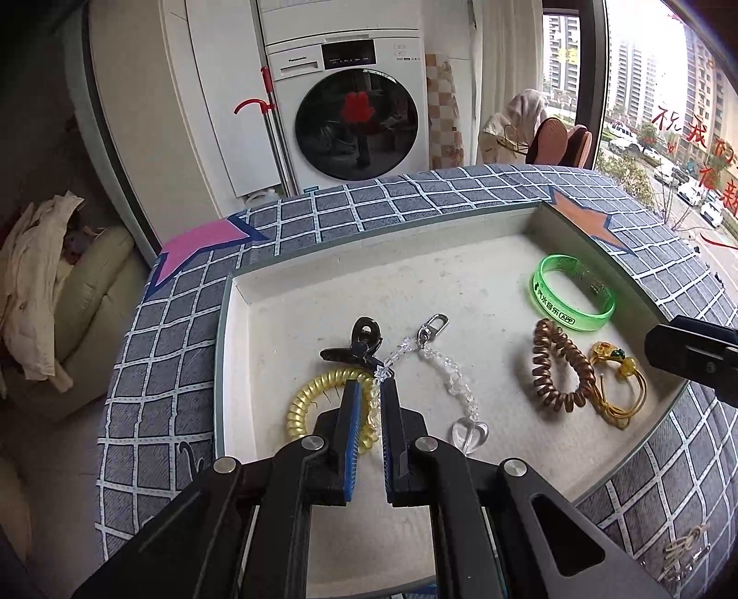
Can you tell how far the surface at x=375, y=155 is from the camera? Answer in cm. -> Approximately 104 cm.
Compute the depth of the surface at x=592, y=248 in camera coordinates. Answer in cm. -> 18 cm.
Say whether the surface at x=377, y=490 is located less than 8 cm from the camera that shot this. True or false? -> False.
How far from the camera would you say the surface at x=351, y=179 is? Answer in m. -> Estimated at 1.10 m.
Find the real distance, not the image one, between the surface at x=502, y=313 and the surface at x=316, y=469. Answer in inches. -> The distance is about 6 in.
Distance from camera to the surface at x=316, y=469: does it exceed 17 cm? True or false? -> False.
